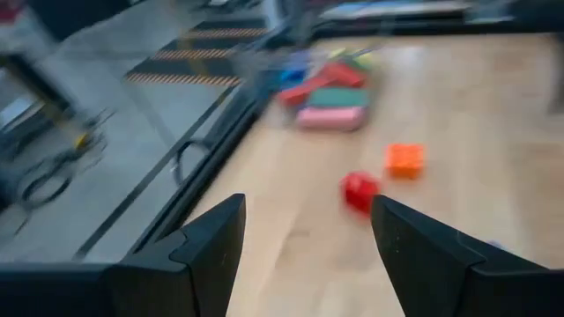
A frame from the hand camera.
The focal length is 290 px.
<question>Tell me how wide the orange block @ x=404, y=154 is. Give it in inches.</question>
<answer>approx. 1.4 in</answer>
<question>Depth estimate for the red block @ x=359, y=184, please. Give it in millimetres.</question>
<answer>approx. 258 mm</answer>
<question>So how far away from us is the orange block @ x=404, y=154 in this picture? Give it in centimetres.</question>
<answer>approx. 29.0 cm</answer>
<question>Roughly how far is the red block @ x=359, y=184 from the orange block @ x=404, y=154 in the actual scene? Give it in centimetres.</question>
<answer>approx. 6.9 cm</answer>
